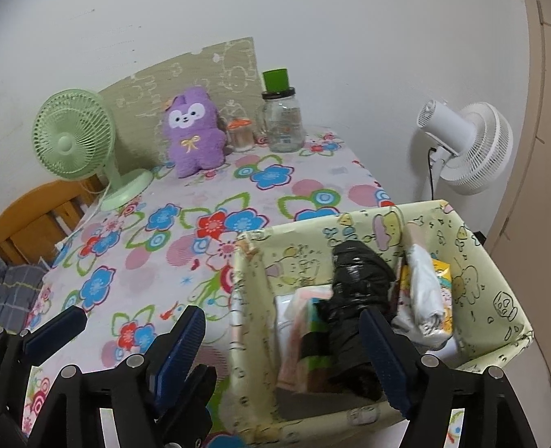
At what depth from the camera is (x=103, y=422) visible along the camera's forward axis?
16.2 centimetres

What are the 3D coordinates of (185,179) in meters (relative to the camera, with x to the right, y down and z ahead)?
(-0.207, -0.105, 0.549)

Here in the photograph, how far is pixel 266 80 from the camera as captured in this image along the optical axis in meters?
0.466

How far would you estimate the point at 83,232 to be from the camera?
47.6cm

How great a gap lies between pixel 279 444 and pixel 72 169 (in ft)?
1.973

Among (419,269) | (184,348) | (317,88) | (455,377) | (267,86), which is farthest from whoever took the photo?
(317,88)

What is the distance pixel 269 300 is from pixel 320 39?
62.9 cm

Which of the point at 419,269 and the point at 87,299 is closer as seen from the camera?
the point at 419,269

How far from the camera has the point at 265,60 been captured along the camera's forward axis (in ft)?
1.772

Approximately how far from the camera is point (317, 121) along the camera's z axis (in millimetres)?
656

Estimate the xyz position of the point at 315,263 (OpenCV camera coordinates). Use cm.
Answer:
(3.6, 3.6, 22.5)

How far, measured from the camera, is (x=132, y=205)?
1.701 ft

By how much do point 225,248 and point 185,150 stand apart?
0.997 feet

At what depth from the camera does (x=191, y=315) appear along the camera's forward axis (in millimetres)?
95

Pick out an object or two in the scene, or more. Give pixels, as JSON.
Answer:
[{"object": "box", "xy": [259, 291]}]

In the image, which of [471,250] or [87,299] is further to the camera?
[87,299]

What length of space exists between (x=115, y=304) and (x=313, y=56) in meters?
0.685

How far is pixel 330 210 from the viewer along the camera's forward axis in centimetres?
37.0
